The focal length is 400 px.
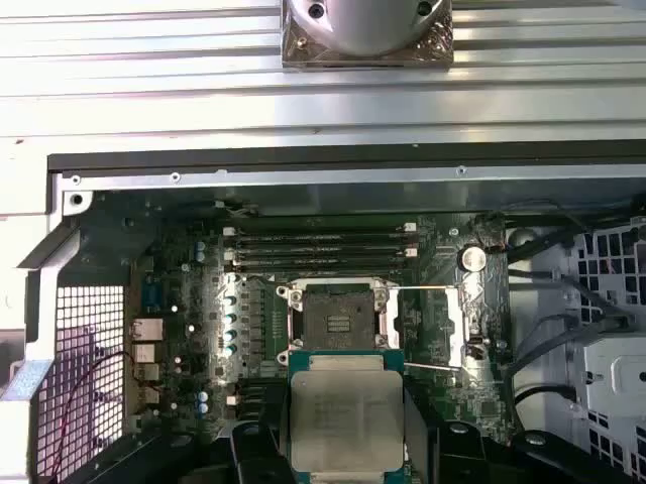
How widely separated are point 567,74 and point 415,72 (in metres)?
0.140

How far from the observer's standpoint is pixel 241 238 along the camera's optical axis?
337 millimetres

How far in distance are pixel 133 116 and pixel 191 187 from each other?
0.231m

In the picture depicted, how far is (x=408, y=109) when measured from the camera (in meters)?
0.373

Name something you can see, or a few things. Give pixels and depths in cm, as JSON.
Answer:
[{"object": "cpu cover", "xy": [433, 327], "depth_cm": 33.2}]

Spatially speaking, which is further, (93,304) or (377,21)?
(377,21)

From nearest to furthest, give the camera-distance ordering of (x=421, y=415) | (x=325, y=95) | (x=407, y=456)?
(x=421, y=415) < (x=407, y=456) < (x=325, y=95)

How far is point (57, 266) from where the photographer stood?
0.685ft

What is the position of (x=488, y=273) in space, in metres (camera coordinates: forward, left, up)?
(0.334, -0.140, -0.023)

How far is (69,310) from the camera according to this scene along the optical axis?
0.240 meters

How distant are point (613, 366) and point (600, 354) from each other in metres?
0.010

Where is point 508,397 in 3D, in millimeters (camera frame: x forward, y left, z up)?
(320, -151, -122)

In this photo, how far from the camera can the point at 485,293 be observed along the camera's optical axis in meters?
0.333

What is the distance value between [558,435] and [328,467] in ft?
0.924

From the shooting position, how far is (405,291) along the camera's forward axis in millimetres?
335

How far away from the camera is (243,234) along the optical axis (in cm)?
33.8

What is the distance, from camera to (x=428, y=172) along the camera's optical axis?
192 mm
